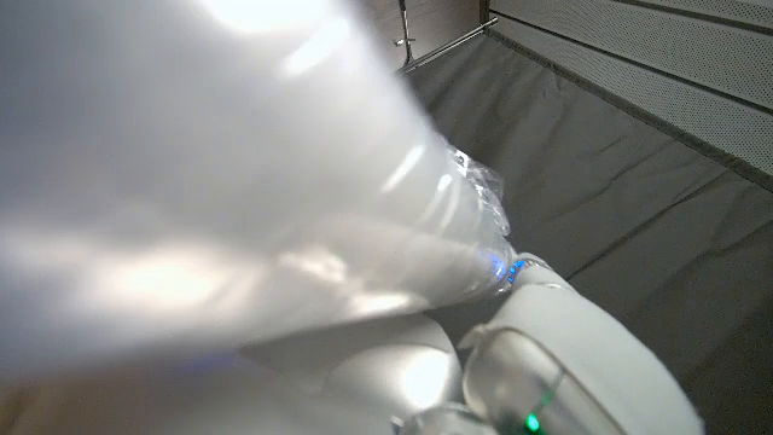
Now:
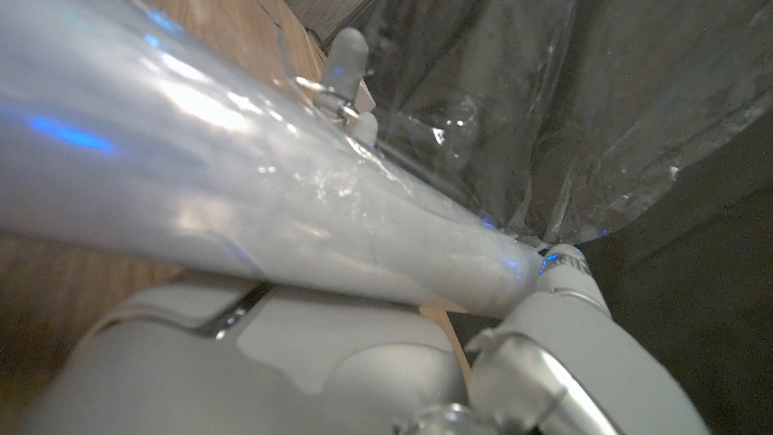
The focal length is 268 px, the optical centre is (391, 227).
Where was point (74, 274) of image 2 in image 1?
out of view
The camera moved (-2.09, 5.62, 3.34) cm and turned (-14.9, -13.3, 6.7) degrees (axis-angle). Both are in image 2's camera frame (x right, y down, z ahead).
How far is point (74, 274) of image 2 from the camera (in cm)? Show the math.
In image 1: out of view, so can't triangulate
Depth by eye: about 8.2 cm
